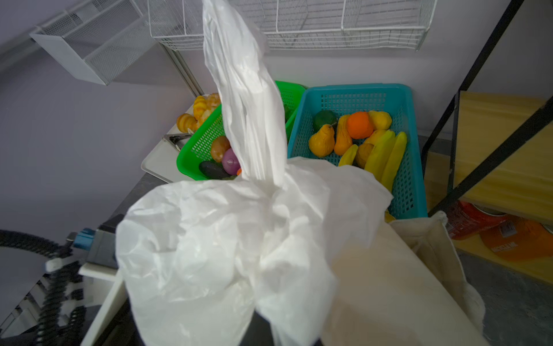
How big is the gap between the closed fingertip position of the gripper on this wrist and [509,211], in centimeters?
31.5

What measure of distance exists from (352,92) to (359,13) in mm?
164

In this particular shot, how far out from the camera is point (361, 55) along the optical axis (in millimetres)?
465

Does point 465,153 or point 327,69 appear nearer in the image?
point 465,153

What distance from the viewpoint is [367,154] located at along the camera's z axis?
1.487 ft

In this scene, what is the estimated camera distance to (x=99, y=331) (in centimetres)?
14.4

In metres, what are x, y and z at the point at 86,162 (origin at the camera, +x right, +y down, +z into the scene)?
(-0.566, -0.012, 0.567)

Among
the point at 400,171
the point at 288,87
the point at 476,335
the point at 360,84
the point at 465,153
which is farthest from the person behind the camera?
the point at 288,87

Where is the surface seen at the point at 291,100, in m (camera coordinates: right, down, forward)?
(0.040, -0.195, 0.612)

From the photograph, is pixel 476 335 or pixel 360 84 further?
pixel 360 84

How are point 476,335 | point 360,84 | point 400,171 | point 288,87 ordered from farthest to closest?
point 288,87, point 360,84, point 400,171, point 476,335

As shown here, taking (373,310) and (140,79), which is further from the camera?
(140,79)

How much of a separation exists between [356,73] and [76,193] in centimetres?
84.5

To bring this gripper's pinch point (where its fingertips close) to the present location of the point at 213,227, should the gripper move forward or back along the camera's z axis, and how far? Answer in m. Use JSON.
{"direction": "back", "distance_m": 0.018}

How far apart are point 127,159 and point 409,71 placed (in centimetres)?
86.6

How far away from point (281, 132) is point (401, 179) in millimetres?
391

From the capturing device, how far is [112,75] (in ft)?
1.500

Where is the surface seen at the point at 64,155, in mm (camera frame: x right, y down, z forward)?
(-583, -28, 524)

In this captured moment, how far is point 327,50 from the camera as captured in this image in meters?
0.492

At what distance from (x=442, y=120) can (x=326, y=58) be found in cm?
29.7

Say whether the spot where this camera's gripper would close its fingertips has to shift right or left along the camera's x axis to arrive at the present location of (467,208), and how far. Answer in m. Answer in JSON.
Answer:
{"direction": "right", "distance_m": 0.286}

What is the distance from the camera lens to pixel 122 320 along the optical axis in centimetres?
6.2

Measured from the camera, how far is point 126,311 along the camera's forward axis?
16.0 centimetres

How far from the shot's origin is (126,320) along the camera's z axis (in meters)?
0.062

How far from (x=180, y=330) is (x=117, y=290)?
126mm

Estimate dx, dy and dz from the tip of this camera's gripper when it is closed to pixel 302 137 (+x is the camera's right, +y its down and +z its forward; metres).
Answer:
(0.063, -0.121, 0.411)

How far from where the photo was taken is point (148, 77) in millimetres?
668
